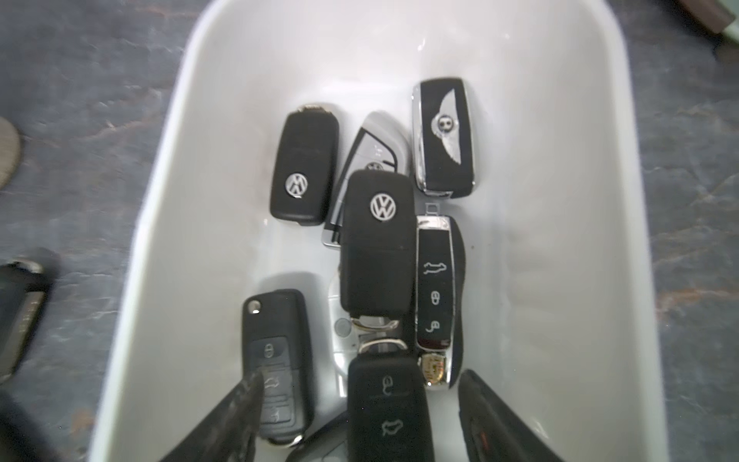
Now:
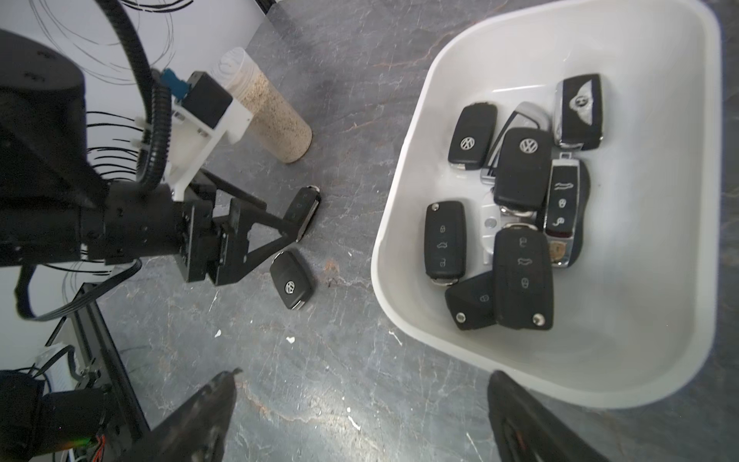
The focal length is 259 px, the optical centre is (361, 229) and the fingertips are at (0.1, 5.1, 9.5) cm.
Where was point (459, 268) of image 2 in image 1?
[303, 416]
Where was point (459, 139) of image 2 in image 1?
[284, 175]
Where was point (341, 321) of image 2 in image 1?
out of view
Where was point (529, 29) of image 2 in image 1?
out of view
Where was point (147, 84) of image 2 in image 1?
out of view
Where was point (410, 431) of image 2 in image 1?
out of view
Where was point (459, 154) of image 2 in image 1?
[286, 205]
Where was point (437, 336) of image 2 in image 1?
out of view
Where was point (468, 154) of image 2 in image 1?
[300, 206]
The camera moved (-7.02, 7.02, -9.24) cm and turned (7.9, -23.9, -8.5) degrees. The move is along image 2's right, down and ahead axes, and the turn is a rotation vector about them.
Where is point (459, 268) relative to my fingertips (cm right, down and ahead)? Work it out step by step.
In image 1: (303, 416)
Lens distortion: small
Without the rotation = (303, 416) rotated by (-7.9, 23.9, 8.5) degrees = (380, 466)
Parallax in y = 466 - 268 = 198 px
Pixels from centre = 466 - 229 = 237 px
Depth = (focal length * move down - pixels from centre * move ahead) / parallax = (259 * 7.02 - 237 * (-9.24)) / 198 = (1818.18 - (-2189.88)) / 198 = 4008.06 / 198 = 20.2 cm
Right of the camera ~ 7.7 cm
Down from the camera ~ 2.8 cm
From the fingertips = (right, down, depth) - fingertips = (7.7, 2.8, 20.2) - (0.1, 5.1, 9.5) = (7.6, -2.3, 10.7) cm
Would the fingertips close on that exact spot? no
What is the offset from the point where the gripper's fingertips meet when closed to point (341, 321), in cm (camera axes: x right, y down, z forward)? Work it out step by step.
In image 1: out of view, so can't triangulate
Depth ~ 25.4 cm
Right of the camera ~ -1.9 cm
Down from the camera ~ 8.4 cm
From the fingertips = (right, down, depth) - fingertips = (-1.9, 8.4, 25.4) - (0.1, 5.1, 9.5) = (-2.0, 3.3, 15.9) cm
Would the fingertips close on that exact spot? no
